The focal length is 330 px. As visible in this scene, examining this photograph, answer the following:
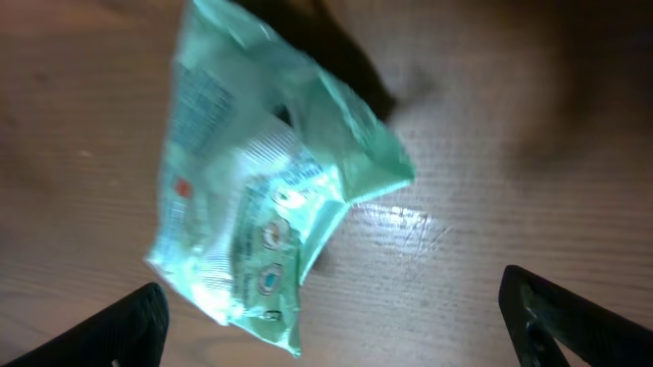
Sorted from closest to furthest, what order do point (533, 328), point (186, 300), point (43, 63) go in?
point (533, 328) < point (43, 63) < point (186, 300)

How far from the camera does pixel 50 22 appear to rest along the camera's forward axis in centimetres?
12.2

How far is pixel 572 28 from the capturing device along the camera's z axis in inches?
3.30

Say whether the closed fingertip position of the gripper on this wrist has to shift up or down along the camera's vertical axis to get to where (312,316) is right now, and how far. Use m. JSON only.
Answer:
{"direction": "down", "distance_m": 0.038}

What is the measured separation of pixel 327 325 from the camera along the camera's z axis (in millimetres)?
181

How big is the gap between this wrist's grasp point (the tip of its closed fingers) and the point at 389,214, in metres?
0.049

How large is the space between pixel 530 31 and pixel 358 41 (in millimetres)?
46

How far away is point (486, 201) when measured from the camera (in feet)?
0.381

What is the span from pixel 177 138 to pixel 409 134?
0.071 m

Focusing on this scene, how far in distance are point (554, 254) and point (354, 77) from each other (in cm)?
9.7

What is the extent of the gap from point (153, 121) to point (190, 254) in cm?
6.6

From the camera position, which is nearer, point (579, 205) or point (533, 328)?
point (533, 328)

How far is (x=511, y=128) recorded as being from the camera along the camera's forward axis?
101 mm

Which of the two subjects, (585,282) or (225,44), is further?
(585,282)

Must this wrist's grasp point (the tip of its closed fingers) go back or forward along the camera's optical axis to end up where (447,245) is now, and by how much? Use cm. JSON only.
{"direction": "forward", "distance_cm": 3.6}

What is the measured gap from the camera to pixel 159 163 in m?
0.146

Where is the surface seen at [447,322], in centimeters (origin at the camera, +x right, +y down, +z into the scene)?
(5.8, 6.6, 15.5)

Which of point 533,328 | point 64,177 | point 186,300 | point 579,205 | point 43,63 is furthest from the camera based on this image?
point 186,300

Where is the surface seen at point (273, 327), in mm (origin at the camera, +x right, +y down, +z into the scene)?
(-18, 53, 119)

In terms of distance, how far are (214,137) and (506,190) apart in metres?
0.095

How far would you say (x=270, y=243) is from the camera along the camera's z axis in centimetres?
10.4

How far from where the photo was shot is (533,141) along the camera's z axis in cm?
10.1

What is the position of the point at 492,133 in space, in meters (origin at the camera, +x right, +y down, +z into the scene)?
(0.053, -0.015, 0.103)

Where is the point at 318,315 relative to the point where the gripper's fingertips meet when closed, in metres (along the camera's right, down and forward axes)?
(-0.002, 0.037, 0.082)

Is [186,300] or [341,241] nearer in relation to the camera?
[341,241]

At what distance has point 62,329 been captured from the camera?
284 mm

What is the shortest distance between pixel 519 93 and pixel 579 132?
22mm
